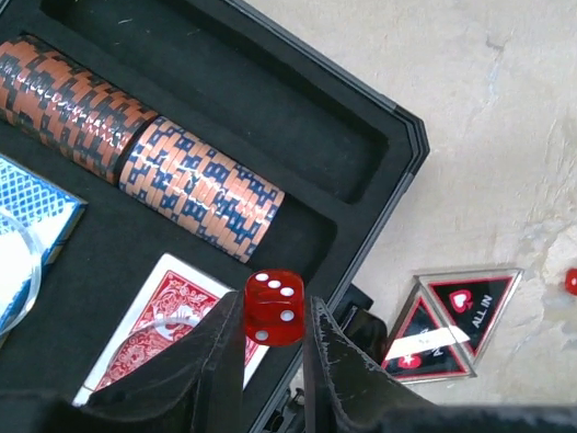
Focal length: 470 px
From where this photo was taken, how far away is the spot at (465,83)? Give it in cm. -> Roughly 29.8 centimeters.
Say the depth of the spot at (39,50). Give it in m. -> Roughly 0.209 meters.
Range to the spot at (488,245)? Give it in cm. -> Roughly 30.1 centimeters.
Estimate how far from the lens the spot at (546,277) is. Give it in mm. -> Roughly 306 millimeters.
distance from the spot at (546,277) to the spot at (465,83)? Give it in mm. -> Roughly 138 millimeters.
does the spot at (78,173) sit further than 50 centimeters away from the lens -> No.
